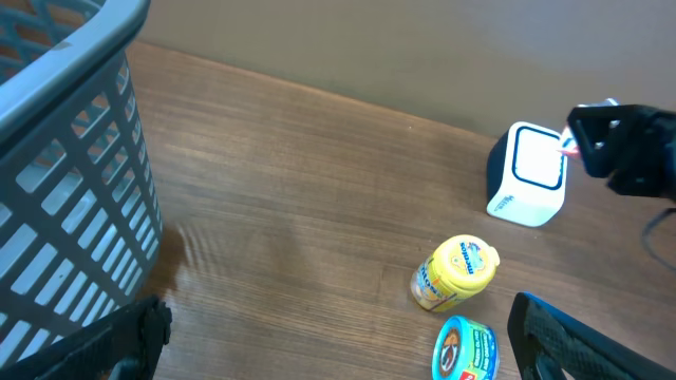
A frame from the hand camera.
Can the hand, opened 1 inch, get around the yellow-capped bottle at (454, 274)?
No.
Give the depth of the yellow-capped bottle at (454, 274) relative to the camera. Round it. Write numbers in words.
Thirteen inches.
